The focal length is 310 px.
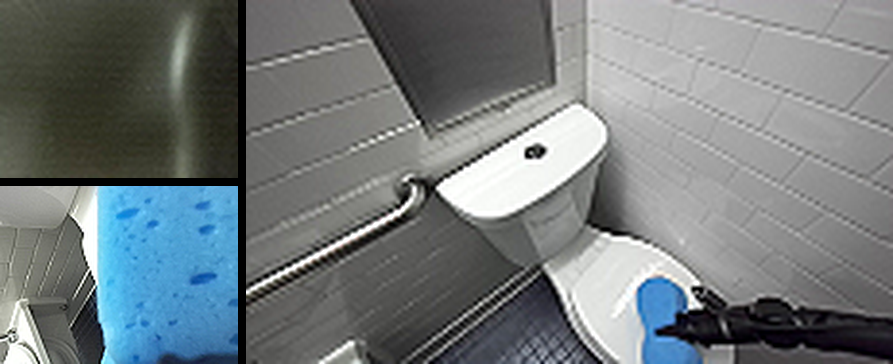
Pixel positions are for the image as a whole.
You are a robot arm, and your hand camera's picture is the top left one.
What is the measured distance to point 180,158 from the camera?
0.637ft

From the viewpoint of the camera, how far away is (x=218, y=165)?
0.185m

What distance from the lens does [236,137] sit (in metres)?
0.174

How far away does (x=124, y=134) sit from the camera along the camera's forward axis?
182 mm

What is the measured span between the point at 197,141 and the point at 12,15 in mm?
121

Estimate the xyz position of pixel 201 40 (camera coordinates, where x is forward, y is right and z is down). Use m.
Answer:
(0.181, 0.048, -0.029)

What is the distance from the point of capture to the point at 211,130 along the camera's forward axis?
0.183m

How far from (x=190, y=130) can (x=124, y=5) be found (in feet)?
0.272

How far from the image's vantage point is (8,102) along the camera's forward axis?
160 millimetres

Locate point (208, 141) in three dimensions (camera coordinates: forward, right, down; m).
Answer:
(0.186, 0.055, 0.032)

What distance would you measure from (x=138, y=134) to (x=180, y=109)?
0.030 meters

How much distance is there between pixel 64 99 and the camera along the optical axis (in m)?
0.169

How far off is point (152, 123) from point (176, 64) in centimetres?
3.8

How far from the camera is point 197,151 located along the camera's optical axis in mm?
190

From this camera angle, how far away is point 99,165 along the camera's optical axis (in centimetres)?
18.0

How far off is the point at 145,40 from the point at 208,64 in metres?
0.039

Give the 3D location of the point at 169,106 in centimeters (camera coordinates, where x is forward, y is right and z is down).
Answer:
(18.8, 3.1, 1.1)

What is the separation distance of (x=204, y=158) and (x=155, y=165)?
3.1 centimetres
